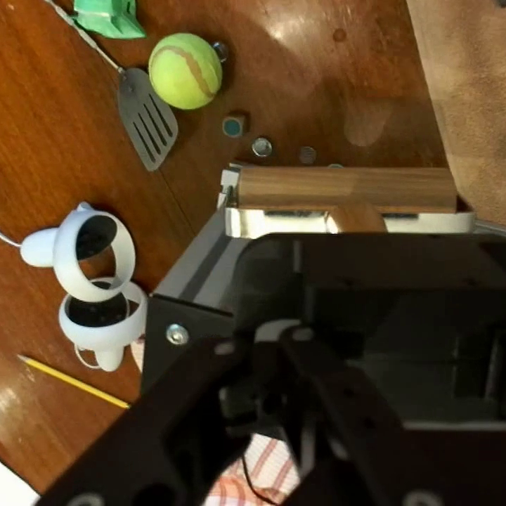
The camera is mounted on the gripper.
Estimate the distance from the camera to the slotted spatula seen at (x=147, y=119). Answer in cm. about 49.6 centimetres
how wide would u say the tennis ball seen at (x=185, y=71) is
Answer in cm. about 6.3 centimetres
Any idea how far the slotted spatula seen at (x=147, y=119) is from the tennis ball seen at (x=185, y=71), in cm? about 8.4 centimetres
